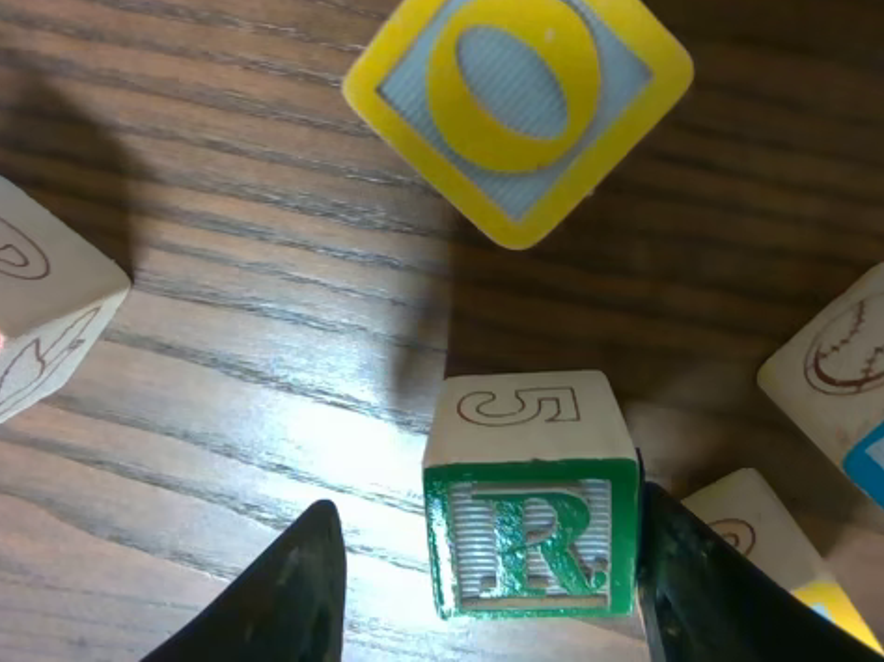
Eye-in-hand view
depth reading for the green-lettered cube at (528, 457):
3.3 inches
the green-lettered cube at (528, 457) width, estimated:
1.1 inches
the red-faced cube at (2, 291) → the green-lettered cube at (528, 457) length:
3.1 inches
